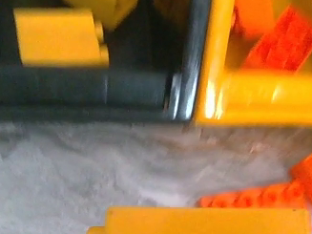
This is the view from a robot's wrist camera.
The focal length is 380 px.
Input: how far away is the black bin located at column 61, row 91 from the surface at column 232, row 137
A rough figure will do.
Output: 109 millimeters
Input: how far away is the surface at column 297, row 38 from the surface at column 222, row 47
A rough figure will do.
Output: 95 millimeters
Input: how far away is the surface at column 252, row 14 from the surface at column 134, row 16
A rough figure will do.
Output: 77 millimeters
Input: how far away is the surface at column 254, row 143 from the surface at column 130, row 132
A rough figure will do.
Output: 79 millimeters
